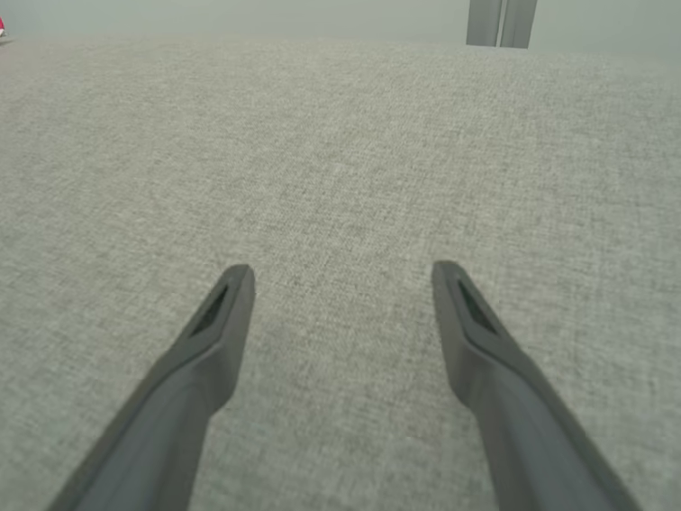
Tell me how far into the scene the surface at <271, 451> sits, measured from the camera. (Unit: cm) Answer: 9.5 centimetres
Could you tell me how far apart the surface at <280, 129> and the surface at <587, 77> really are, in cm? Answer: 14.7 centimetres
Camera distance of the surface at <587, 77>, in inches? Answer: 8.2 inches
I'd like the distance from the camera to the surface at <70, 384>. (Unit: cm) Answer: 11.0 centimetres
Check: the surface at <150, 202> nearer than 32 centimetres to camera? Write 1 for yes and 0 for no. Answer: 1
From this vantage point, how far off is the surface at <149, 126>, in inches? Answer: 8.0 inches
